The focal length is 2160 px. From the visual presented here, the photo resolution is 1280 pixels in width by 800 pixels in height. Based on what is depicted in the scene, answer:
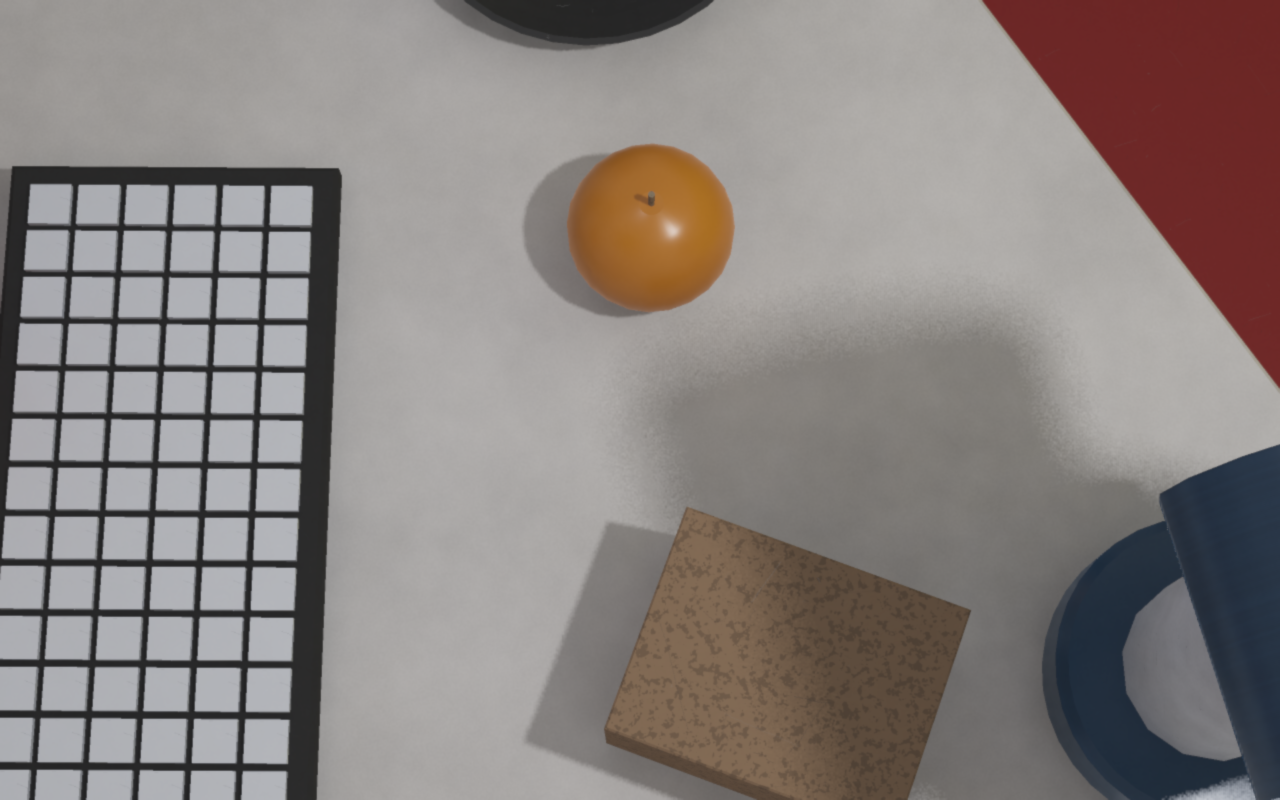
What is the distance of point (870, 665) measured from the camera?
759mm

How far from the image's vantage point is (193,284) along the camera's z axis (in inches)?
33.08

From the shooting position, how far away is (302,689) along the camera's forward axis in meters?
0.806

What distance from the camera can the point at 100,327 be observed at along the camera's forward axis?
2.743ft

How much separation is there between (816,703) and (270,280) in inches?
10.65

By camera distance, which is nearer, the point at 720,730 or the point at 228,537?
the point at 720,730

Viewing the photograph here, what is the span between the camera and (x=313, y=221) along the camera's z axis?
85.0 centimetres

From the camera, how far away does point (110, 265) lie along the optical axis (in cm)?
84.2

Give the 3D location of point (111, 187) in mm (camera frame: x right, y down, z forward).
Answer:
(-208, -84, 850)

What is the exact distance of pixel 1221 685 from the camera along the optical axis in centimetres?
63.5

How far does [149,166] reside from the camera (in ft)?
2.853

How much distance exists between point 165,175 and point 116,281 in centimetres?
4.7

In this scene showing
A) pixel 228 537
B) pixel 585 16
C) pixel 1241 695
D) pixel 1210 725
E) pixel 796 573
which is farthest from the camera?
pixel 585 16

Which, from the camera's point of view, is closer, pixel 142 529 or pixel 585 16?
pixel 142 529

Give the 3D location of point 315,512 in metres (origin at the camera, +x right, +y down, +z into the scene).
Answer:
(-0.124, 0.043, 0.822)

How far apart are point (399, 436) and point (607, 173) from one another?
13.3 cm

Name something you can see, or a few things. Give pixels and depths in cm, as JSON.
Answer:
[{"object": "keyboard", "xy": [165, 480], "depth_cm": 82.2}]

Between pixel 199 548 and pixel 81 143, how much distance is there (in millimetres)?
179
